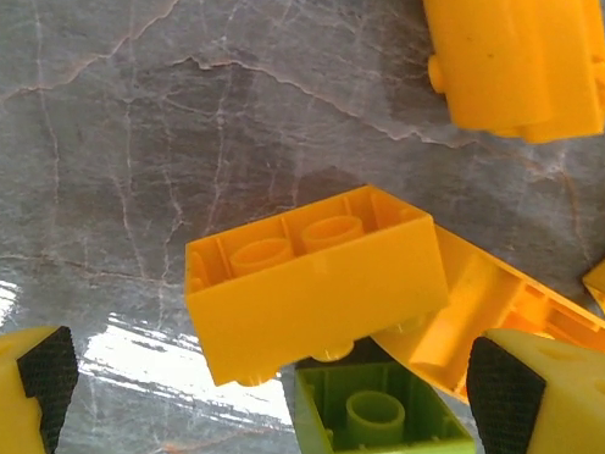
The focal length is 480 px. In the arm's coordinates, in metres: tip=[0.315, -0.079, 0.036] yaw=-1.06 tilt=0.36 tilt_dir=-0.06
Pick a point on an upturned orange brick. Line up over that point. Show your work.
Upturned orange brick: at (315, 288)
Spot straight below the gripper: (272, 350)
Error right in the picture ≈ 0.007 m
Error up in the picture ≈ 0.014 m
Picture right, in the arm's axes = (cos(yaw), sin(yaw)) = (cos(-1.06), sin(-1.06)) = (0.489, -0.872)
Picture up, in the arm's axes = (-sin(yaw), cos(yaw)) = (0.872, 0.489)
Move = error right × picture right + error up × picture up = 0.007 × (0.489, -0.872) + 0.014 × (0.872, 0.489) = (0.016, 0.001) m
Goal = tip + move = (0.315, -0.079) + (0.016, 0.001) = (0.331, -0.078) m
Length of the move = √(0.016² + 0.001²) = 0.016 m
Lined up before the move (within 0.02 m)? 0.016 < 0.02, so yes
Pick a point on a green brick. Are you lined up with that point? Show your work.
Green brick: at (376, 416)
Spot straight below the gripper: (272, 350)
Error right in the picture ≈ 0.028 m
Error up in the picture ≈ -0.028 m
Picture right, in the arm's axes = (cos(yaw), sin(yaw)) = (cos(-1.06), sin(-1.06)) = (0.489, -0.872)
Picture up, in the arm's axes = (-sin(yaw), cos(yaw)) = (0.872, 0.489)
Move = error right × picture right + error up × picture up = 0.028 × (0.489, -0.872) + (-0.028) × (0.872, 0.489) = (-0.011, -0.038) m
Goal = tip + move = (0.315, -0.079) + (-0.011, -0.038) = (0.304, -0.117) m
Length of the move = √((-0.011)² + (-0.038)²) = 0.040 m
Lined up (within 0.02 m)? 0.040 ≥ 0.02, so no
